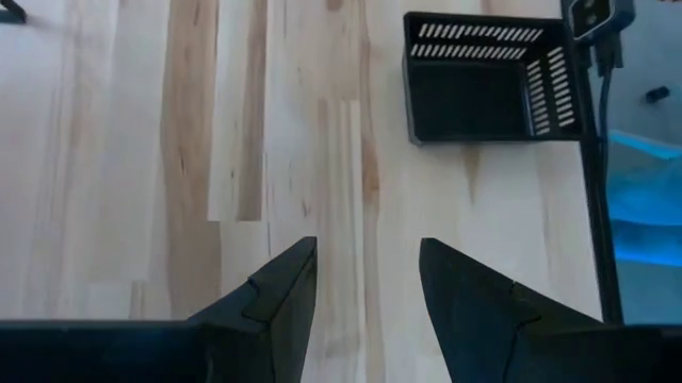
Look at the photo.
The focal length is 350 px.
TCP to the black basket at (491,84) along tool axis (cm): 27.0
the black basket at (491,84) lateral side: right
